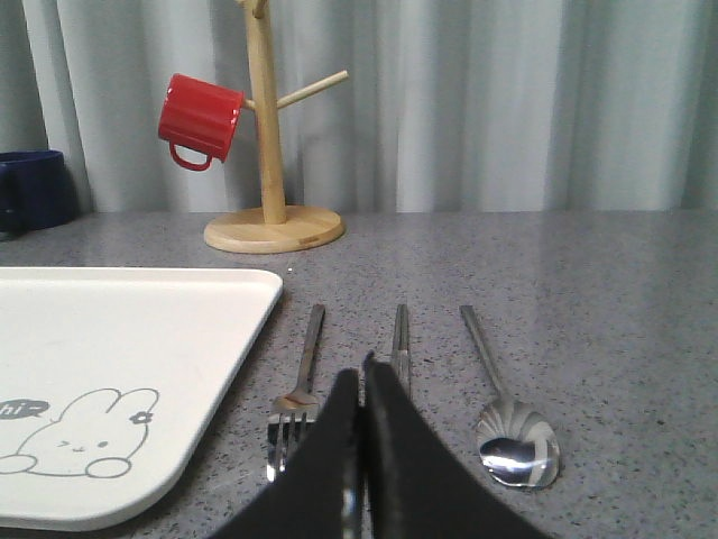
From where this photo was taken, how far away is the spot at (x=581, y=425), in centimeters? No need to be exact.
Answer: 28
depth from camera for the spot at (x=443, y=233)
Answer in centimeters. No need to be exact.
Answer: 59
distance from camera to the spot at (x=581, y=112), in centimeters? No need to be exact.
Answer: 63
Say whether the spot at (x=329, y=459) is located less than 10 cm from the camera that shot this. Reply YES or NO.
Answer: YES.
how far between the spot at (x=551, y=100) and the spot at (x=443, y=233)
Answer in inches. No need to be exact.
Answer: 8
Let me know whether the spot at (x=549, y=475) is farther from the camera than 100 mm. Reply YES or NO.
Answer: YES.
